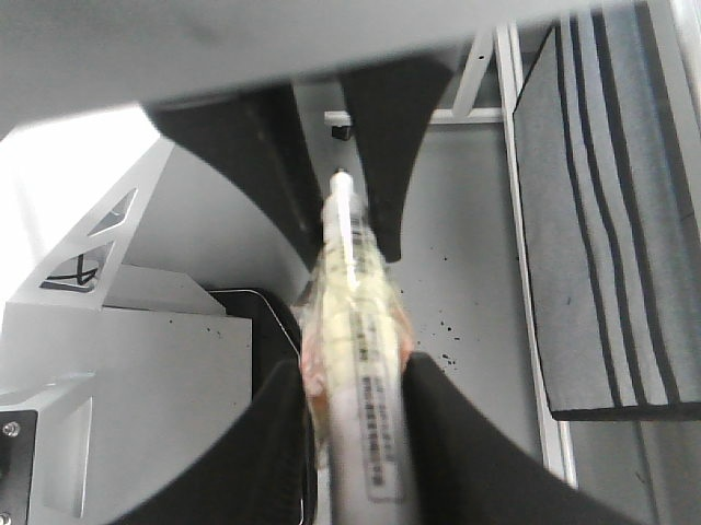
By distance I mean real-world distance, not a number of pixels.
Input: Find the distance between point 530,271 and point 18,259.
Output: around 52.7 centimetres
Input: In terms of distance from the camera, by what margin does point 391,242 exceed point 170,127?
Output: around 3.7 centimetres
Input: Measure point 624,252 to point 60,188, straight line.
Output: around 44.1 centimetres
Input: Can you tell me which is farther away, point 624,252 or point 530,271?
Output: point 530,271
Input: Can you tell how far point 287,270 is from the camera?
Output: around 111.8 centimetres
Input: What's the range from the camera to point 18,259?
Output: around 42.7 centimetres
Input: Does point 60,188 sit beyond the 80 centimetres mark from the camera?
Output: no
